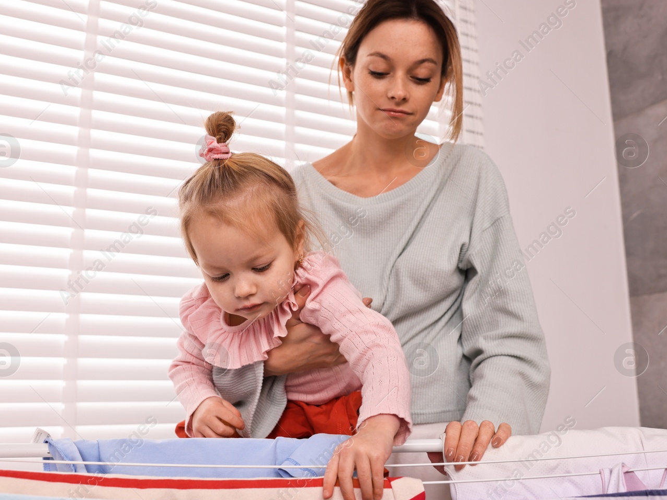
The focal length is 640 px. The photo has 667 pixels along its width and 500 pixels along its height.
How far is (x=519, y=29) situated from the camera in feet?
6.58

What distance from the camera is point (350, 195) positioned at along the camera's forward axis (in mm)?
1199

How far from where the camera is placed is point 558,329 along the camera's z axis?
6.25 feet

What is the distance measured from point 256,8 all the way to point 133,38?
36cm

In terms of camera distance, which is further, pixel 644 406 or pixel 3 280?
pixel 644 406

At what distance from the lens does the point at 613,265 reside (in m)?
2.04

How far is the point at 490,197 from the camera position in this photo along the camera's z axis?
3.79 ft

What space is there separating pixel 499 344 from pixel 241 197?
0.47m

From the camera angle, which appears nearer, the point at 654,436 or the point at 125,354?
the point at 654,436

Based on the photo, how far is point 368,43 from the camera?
117cm

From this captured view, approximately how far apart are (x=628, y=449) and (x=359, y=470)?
1.14 feet

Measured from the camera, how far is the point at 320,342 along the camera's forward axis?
93 cm

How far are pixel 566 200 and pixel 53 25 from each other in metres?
1.53

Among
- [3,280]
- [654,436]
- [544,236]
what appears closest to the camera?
[654,436]

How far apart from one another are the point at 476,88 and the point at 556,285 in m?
0.64

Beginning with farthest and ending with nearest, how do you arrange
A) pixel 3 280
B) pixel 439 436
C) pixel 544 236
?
pixel 544 236, pixel 3 280, pixel 439 436

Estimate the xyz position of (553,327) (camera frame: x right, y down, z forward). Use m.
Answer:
(0.65, 0.23, 1.89)

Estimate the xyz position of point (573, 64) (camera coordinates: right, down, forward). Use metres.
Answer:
(0.78, -0.60, 2.09)

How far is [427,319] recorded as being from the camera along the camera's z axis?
1111 millimetres

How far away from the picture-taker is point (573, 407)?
188 cm

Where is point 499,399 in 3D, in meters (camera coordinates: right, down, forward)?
(0.25, 0.22, 0.94)

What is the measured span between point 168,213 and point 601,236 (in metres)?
1.36

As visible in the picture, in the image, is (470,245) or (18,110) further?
(18,110)
